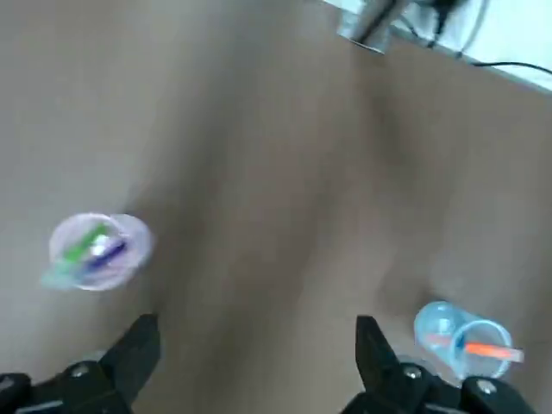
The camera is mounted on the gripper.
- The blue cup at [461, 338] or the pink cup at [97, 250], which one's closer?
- the pink cup
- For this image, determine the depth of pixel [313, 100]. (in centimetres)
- 51.0 centimetres
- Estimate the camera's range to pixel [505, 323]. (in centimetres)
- 57.0 centimetres
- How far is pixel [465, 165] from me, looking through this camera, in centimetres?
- 54.8 centimetres
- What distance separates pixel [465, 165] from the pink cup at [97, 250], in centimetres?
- 56.6 centimetres
